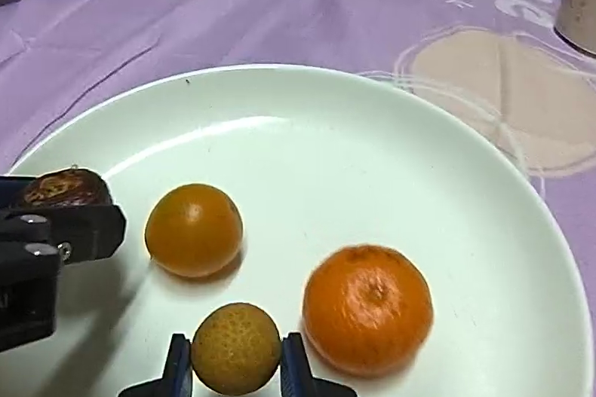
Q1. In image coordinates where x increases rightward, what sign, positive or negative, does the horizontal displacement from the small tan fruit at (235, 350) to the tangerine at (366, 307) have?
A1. positive

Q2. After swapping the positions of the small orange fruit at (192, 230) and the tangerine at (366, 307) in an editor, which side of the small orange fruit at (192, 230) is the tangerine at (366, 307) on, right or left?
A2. left

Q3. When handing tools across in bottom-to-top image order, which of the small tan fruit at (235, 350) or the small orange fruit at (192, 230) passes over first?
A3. the small tan fruit

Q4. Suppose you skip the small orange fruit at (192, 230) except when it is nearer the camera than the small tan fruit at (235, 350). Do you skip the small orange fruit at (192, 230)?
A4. yes

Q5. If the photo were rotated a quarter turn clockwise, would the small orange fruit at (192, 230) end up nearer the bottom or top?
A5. top

